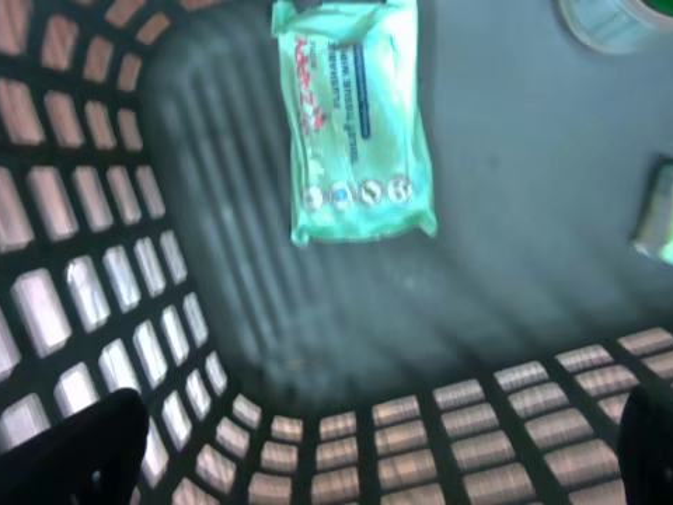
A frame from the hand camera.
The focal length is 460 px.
Input: Please compare the spot at pixel (606, 248) and the spot at pixel (108, 184) and say which is nearer to the camera.
[a] the spot at pixel (108, 184) [b] the spot at pixel (606, 248)
Output: [a]
Input: The spot at pixel (623, 278) — depth?
[a] 374 millimetres [b] 804 millimetres [c] 549 millimetres [d] 256 millimetres
Output: [d]
Input: Tell me the distance from the viewpoint to the spot at pixel (574, 324).
[a] 172 millimetres [b] 260 millimetres
Output: [b]
Input: Give the depth of the spot at pixel (554, 118) relative to the camera.
[a] 246 millimetres [b] 144 millimetres
Output: [a]
Input: Tell me how far into the scene the spot at pixel (337, 208) sits, measured from the camera.
[a] 246 millimetres [b] 164 millimetres
Output: [a]
Input: What is the true 3D distance from the spot at pixel (606, 248) to the spot at pixel (554, 118)?
[a] 38 millimetres [b] 82 millimetres
Output: [b]
Input: Tell me how far it is between the spot at pixel (623, 278) and the spot at pixel (337, 208).
[a] 173 millimetres [b] 321 millimetres [c] 93 millimetres
Output: [a]
